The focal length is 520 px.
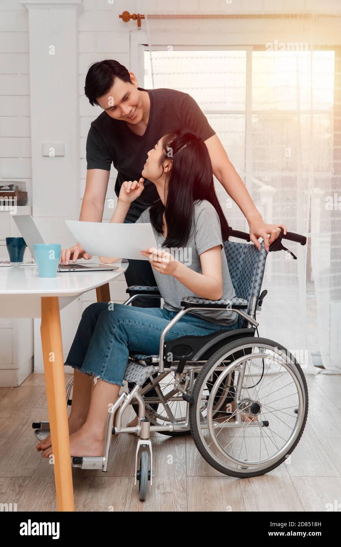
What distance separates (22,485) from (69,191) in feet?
5.78

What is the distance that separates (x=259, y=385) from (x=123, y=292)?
0.95 m

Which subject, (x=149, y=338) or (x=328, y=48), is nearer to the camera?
(x=149, y=338)

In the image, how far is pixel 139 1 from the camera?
293 cm

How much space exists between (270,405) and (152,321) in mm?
1145

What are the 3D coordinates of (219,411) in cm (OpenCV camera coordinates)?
(17, 49, 184)

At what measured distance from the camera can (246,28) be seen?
297 centimetres

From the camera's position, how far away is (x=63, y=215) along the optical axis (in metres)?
3.00

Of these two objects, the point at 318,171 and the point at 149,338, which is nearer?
the point at 149,338

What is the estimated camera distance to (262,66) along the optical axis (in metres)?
2.98

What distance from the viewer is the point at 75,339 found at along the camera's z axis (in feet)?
5.74

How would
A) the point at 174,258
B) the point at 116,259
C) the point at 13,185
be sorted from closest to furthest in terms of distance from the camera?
the point at 174,258, the point at 116,259, the point at 13,185

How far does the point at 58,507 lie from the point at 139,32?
2.58 meters

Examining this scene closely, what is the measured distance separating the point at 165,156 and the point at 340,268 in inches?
68.4

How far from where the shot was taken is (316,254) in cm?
303

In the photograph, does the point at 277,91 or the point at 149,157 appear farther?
the point at 277,91

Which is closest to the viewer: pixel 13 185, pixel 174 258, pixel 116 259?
pixel 174 258

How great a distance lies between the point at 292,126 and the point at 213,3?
825 mm

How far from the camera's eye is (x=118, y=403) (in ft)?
4.89

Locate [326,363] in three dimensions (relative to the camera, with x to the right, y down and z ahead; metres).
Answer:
(0.93, 0.53, 3.08)

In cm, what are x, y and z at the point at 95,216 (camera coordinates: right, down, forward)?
(-30, -23, 209)

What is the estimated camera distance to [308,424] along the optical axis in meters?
2.23

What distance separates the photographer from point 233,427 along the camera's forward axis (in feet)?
5.65
